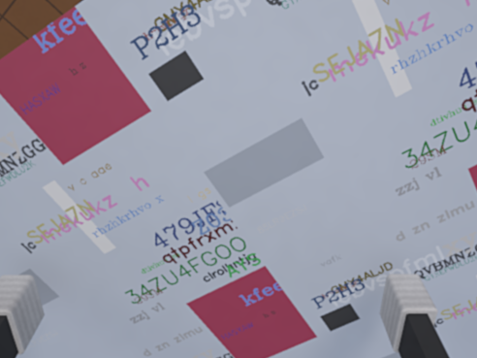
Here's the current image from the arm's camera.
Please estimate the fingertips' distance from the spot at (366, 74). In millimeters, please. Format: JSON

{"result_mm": 79}

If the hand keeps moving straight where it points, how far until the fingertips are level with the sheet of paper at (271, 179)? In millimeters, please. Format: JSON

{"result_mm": 7}

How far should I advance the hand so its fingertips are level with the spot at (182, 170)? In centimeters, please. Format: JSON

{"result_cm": 0.7}

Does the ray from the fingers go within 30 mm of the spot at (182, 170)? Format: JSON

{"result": false}

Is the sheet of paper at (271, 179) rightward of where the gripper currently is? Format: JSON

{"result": true}

